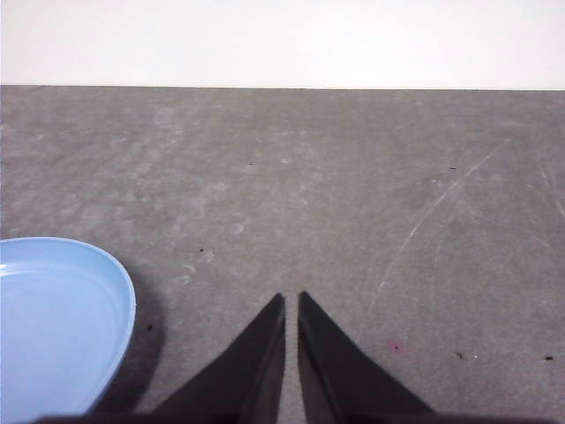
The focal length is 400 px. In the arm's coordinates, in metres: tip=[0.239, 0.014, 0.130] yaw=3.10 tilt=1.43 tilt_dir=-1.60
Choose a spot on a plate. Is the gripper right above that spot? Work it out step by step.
Plate: at (57, 317)
Going straight down, the gripper lands: below the picture
Error right in the picture ≈ -0.159 m
Error up in the picture ≈ 0.101 m
Picture right, in the arm's axes = (cos(yaw), sin(yaw)) = (cos(3.10), sin(3.10)) = (-0.999, 0.042)
Picture up, in the arm's axes = (-sin(yaw), cos(yaw)) = (-0.042, -0.999)
Move = error right × picture right + error up × picture up = -0.159 × (-0.999, 0.042) + 0.101 × (-0.042, -0.999) = (0.155, -0.108) m
Goal = tip + move = (0.239, 0.014) + (0.155, -0.108) = (0.394, -0.094) m
Length of the move = √(0.155² + (-0.108)²) = 0.189 m
Lined up (within 0.02 m)? 0.189 ≥ 0.02, so no
